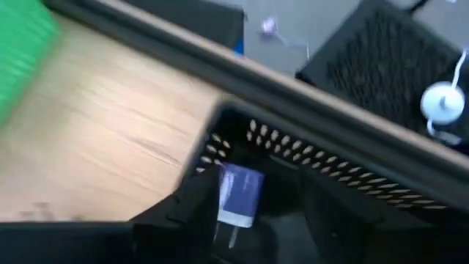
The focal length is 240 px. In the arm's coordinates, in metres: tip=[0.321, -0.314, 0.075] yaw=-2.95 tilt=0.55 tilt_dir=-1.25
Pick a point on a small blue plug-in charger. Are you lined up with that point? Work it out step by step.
Small blue plug-in charger: pixel (239, 194)
Spot straight below the gripper: (257, 175)
Gap right in the picture ≈ -0.010 m
Gap up in the picture ≈ -0.011 m
Picture right, in the arm's axes = (cos(yaw), sin(yaw)) = (cos(-2.95), sin(-2.95)) = (-0.982, -0.190)
Picture up, in the arm's axes = (-sin(yaw), cos(yaw)) = (0.190, -0.982)
Move = gap right × picture right + gap up × picture up = -0.010 × (-0.982, -0.190) + (-0.011) × (0.190, -0.982) = (0.008, 0.013) m
Goal = tip + move = (0.321, -0.314) + (0.008, 0.013) = (0.329, -0.301) m
Distance to move = √(0.008² + 0.013²) = 0.015 m
Lined up (within 0.02 m)? 0.015 < 0.02, so yes
